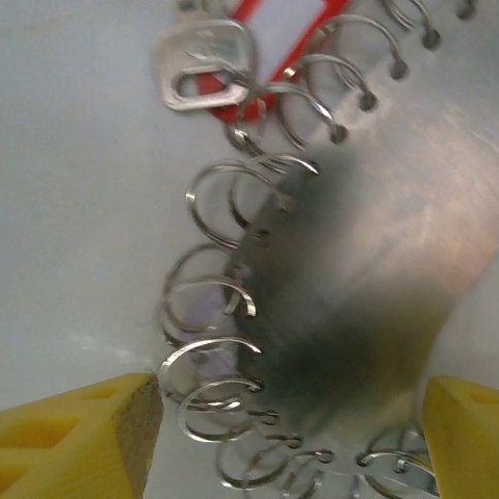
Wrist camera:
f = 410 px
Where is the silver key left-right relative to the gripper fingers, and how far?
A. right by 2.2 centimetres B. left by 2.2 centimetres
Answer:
B.
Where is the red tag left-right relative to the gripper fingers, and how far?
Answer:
right by 0.4 centimetres
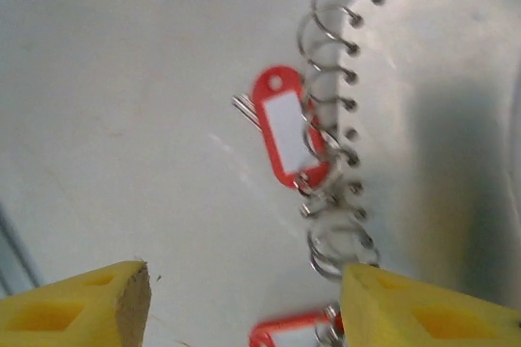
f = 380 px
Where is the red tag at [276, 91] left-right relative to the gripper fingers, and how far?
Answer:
right by 1.2 centimetres
